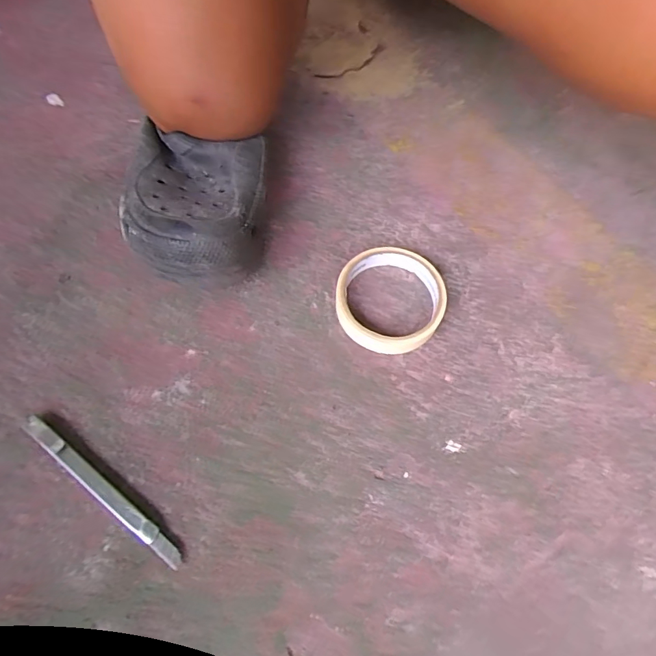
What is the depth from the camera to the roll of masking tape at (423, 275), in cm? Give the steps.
Opposite edges: (335, 301), (447, 301)
Physical span across the view: about 9.2 cm
Span in the image = 447 - 335 = 112 px
Focal length: about 450 px
Depth = focal length * physical span / span in the image = 450 * 9.2 / 112 = 37.0 cm
